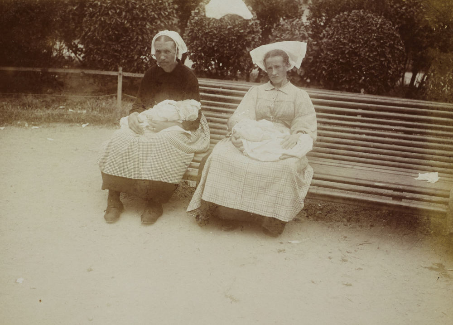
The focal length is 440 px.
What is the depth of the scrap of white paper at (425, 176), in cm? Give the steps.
Opposite edges: (415, 178), (439, 177)
Real size ≈ 22.4 cm
Size in pixels = √((439 − 415)² + (178 − 177)²) = 24 px
Depth = focal length × real size / size in pixels = 440 × 22.4 / 24 = 410.7 cm
